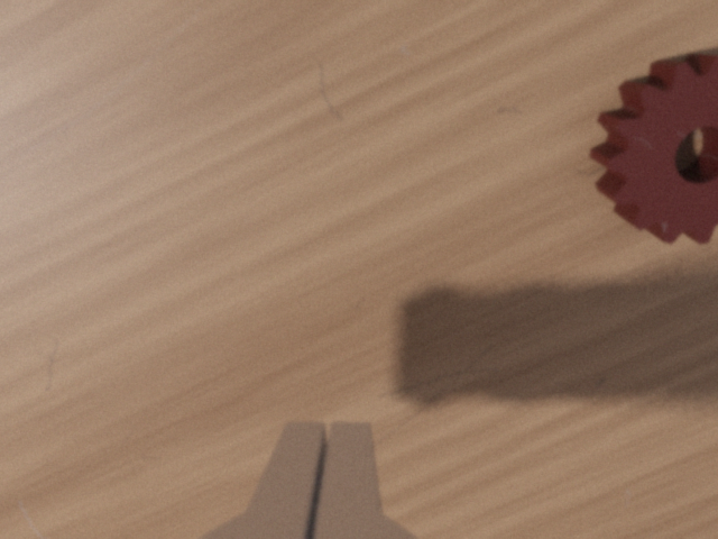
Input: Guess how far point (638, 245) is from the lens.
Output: around 10.1 cm
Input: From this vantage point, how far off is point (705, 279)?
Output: around 10.3 cm
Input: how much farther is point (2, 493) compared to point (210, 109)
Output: around 2.4 cm
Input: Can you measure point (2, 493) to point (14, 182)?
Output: around 5.8 cm
